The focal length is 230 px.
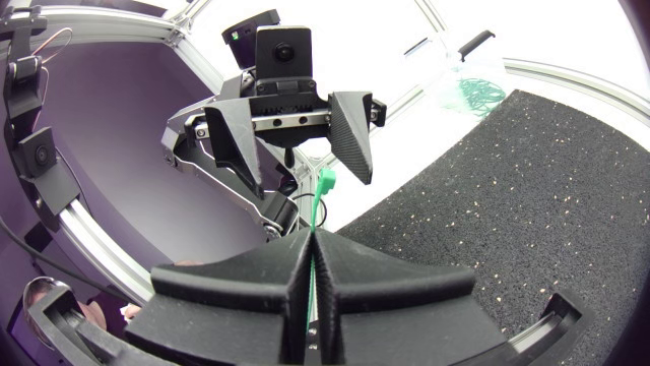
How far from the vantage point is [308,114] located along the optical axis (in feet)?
0.57

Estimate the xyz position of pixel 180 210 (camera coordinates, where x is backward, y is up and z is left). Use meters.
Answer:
(-1.470, -0.289, 0.990)

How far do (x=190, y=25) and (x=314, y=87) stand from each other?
2.475 ft

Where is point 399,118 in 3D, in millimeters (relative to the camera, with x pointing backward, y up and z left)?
(-728, 179, -283)

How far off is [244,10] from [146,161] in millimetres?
1420

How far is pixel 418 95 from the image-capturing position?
719 mm

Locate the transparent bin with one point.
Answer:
(471,86)

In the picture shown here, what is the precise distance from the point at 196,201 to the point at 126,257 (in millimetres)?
1704

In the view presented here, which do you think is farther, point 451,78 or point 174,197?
point 174,197

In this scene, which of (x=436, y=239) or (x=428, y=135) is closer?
(x=436, y=239)

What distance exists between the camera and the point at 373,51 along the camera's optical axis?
69.4 centimetres

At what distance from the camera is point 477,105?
41.0 cm

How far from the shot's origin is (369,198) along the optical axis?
0.54 meters

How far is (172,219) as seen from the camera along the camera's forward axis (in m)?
1.36

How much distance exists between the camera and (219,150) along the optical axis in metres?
0.16

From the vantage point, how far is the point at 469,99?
1.405 ft

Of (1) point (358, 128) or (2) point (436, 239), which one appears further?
(2) point (436, 239)

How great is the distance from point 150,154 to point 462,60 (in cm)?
197.5
